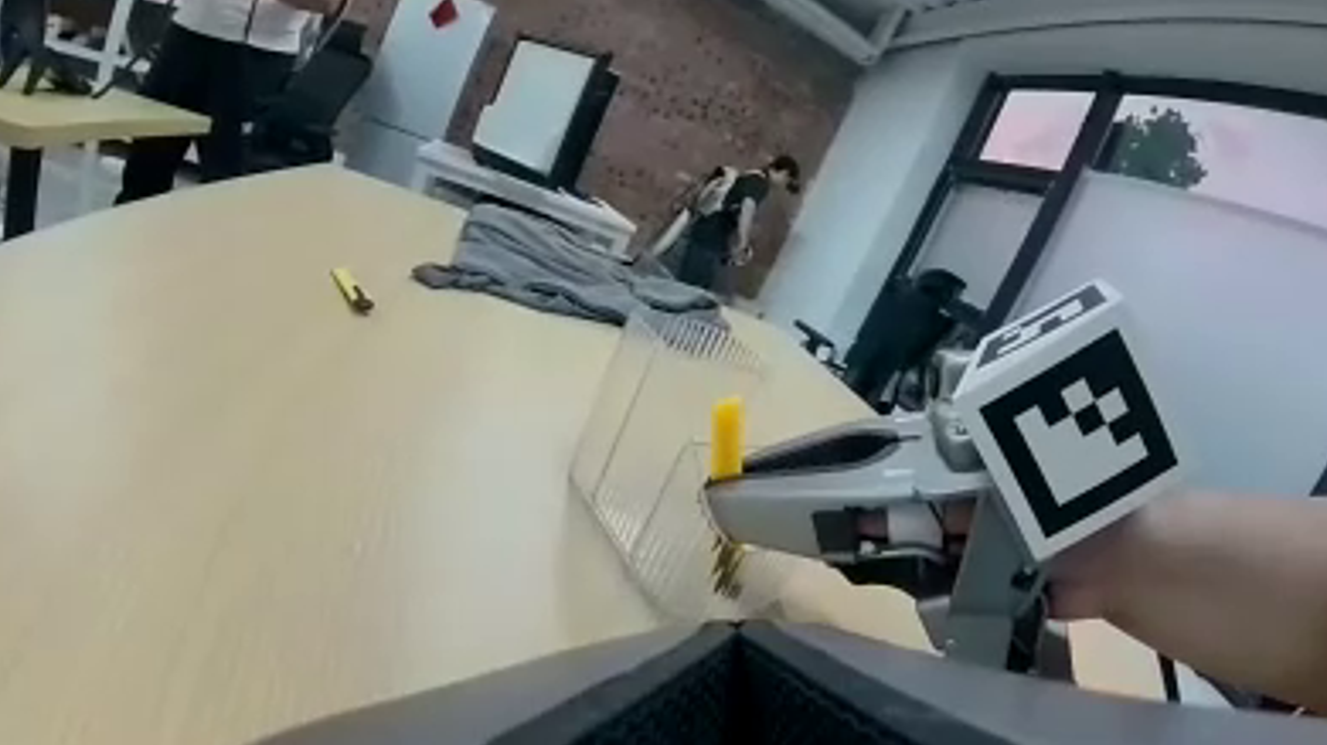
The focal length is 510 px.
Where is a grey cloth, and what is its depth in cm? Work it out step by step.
Position in the image: (576, 270)
Endpoints: (458, 244), (714, 299)
Apparent size = √((714 − 458)² + (299 − 244)²) = 262 px
Real size ≈ 35.8 cm
Depth = focal length × real size ÷ apparent size = 510 × 35.8 ÷ 262 = 69.7 cm
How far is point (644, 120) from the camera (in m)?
3.587
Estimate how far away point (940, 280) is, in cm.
224.5
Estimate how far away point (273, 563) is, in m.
0.165
